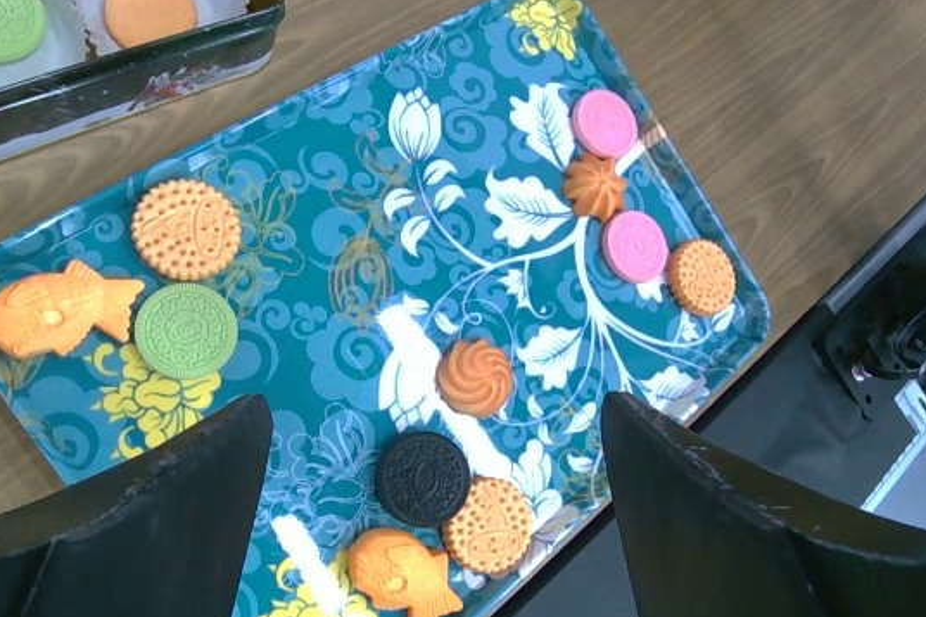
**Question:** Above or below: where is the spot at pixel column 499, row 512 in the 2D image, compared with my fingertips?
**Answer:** below

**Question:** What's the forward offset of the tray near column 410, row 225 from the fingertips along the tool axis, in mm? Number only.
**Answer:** 192

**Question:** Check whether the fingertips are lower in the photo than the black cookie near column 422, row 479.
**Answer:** nope

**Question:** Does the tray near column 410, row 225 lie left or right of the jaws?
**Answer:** left

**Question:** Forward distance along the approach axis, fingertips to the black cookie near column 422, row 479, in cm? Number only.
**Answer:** 7.0

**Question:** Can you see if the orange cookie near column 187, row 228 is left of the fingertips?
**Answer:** yep

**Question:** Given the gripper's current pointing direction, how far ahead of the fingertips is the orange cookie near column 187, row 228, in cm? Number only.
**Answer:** 15.1

